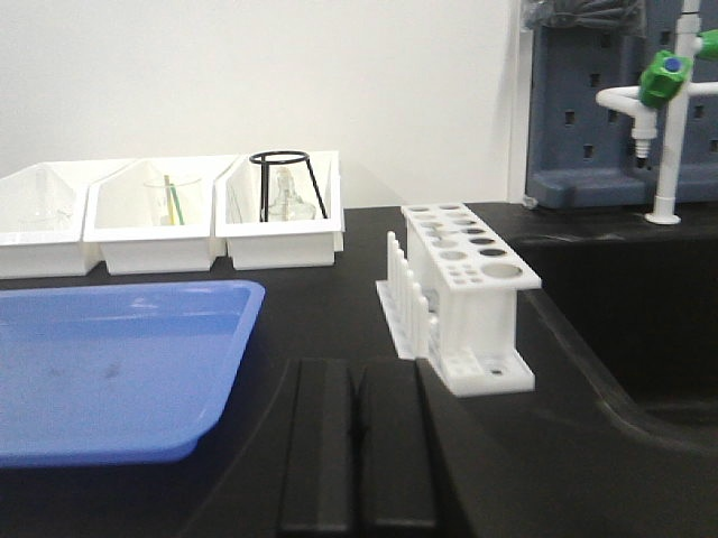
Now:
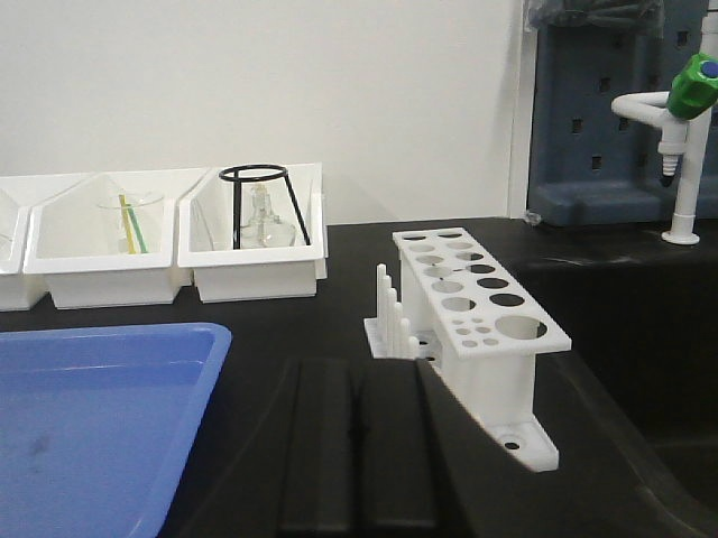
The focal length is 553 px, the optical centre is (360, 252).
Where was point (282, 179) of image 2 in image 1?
[304, 163]
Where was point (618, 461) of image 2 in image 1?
[582, 382]
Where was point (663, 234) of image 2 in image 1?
[646, 215]
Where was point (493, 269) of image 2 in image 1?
[483, 232]
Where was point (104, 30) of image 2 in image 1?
[146, 32]
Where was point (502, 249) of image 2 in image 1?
[500, 228]
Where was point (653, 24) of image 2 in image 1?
[636, 25]
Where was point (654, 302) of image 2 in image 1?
[636, 275]
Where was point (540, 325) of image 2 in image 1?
[518, 271]
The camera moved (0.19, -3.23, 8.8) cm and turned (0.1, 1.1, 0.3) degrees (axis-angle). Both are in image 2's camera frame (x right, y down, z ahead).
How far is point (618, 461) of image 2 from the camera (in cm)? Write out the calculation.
Same point in image 1: (582, 382)
Lens distortion: small
Corrected for the turn = (582, 382) rotated by (-0.1, -1.1, -0.3) degrees = (571, 381)
Disparity in y = 381 - 461 = -80 px
Pixels from centre = 381 - 252 = 129 px
Depth = (focal length * move down - pixels from centre * move ahead) / disparity = (553 * (-3.23) - 129 * 8.8) / (-80) = (-1786.19 - 1135.2) / (-80) = -2921.39 / (-80) = 36.5 cm
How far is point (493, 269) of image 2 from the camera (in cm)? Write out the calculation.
Same point in image 1: (483, 232)
Lens distortion: small
Corrected for the turn = (483, 232) rotated by (-0.1, -1.1, -0.3) degrees = (472, 232)
Disparity in y = 232 - 269 = -37 px
Pixels from centre = 232 - 252 = -20 px
Depth = (focal length * move down - pixels from centre * move ahead) / disparity = (553 * (-3.23) - (-20) * 8.8) / (-37) = (-1786.19 - (-176)) / (-37) = -1610.19 / (-37) = 43.5 cm
